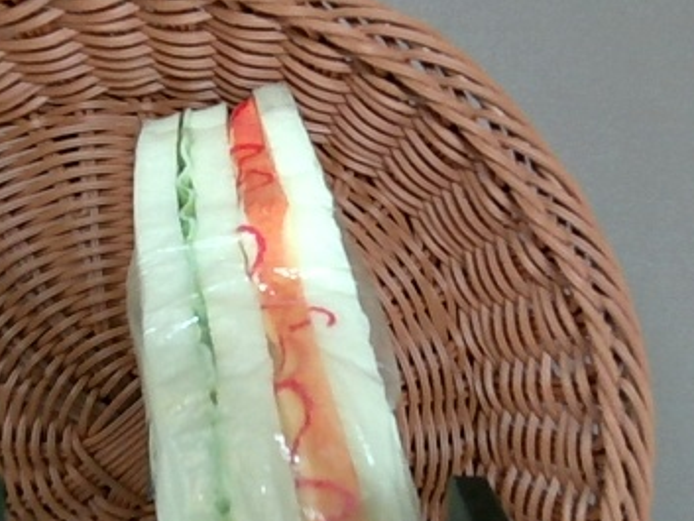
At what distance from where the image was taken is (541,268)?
0.725ft

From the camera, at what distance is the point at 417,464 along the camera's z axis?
254mm

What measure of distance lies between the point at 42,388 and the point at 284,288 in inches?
4.51

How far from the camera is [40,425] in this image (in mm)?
240

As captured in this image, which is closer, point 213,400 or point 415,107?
point 213,400

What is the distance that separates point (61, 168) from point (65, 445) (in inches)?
3.53

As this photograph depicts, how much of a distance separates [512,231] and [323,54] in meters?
0.07

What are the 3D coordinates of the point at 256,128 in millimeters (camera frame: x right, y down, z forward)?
(-24, -35, 201)

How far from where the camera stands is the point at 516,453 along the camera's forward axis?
0.25 meters

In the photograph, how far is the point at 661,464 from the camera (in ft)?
0.95

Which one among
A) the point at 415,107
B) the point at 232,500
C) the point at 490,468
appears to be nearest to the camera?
the point at 232,500

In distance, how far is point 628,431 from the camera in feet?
0.72

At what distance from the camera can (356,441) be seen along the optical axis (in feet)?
0.50

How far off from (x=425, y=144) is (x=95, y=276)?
112 millimetres

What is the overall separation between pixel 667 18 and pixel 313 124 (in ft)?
0.45

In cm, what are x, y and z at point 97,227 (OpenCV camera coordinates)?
(-8.0, -1.1, 23.8)

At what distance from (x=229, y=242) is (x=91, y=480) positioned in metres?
0.12

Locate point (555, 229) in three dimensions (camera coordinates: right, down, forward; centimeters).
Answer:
(5.6, -0.9, 21.3)

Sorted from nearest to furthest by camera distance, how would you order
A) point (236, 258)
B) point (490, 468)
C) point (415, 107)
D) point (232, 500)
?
point (232, 500) < point (236, 258) < point (415, 107) < point (490, 468)

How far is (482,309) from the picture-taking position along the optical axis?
0.25 meters

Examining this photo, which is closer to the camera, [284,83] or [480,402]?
[284,83]

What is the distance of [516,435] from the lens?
247 mm
